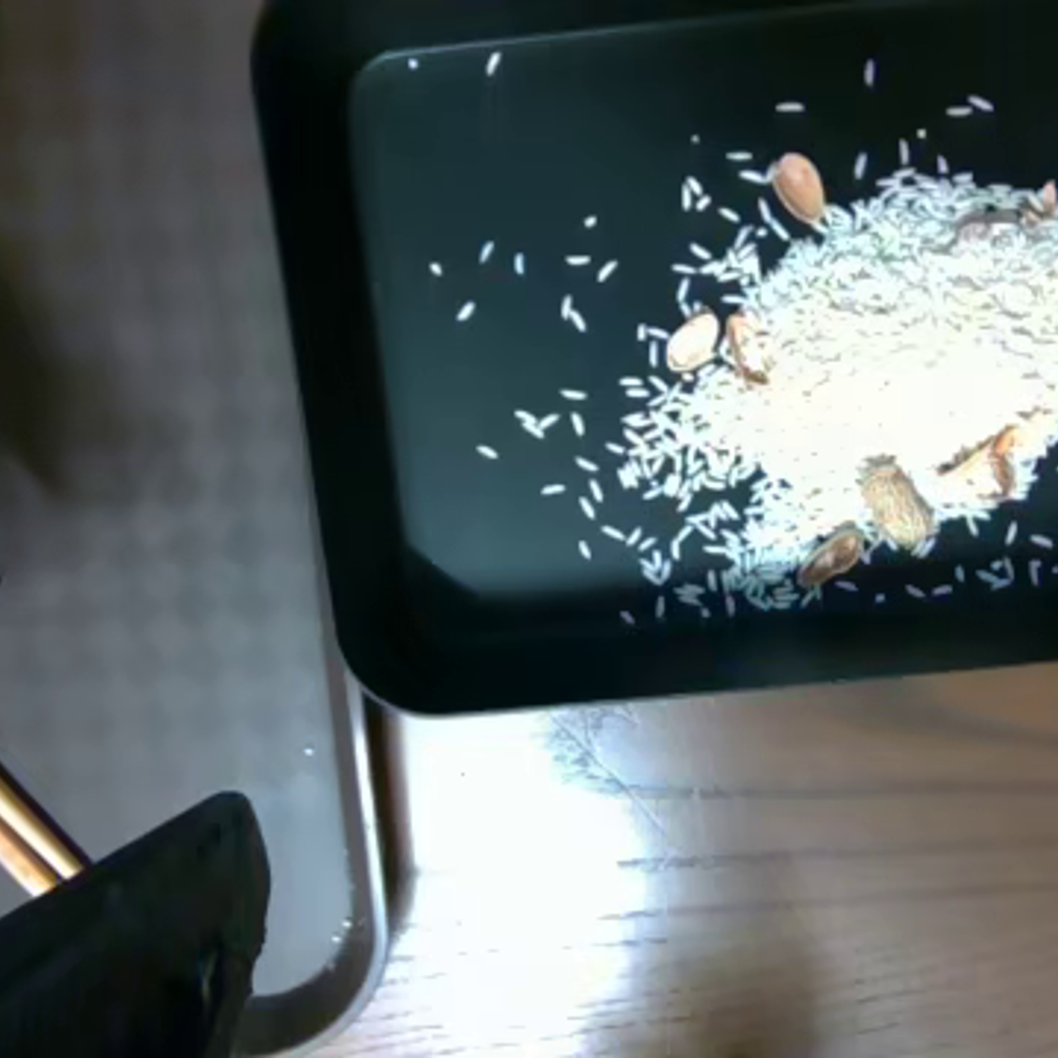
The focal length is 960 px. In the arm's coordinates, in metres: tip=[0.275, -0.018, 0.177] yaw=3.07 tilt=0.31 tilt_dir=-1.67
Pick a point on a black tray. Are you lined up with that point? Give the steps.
Black tray: pixel (501, 151)
Going straight down, the gripper lands at: (657, 567)
Error right in the picture ≈ -0.043 m
Error up in the picture ≈ 0.117 m
Picture right, in the arm's axes = (cos(yaw), sin(yaw)) = (cos(3.07), sin(3.07)) = (-0.997, 0.072)
Picture up, in the arm's axes = (-sin(yaw), cos(yaw)) = (-0.072, -0.997)
Move = error right · picture right + error up · picture up = -0.043 · (-0.997, 0.072) + 0.117 · (-0.072, -0.997) = (0.034, -0.120) m
Target = tip + move = (0.275, -0.018) + (0.034, -0.120) = (0.309, -0.138) m
Distance to move = √(0.034² + (-0.120)²) = 0.125 m
Lined up (within 0.02 m)? 0.125 ≥ 0.02, so no
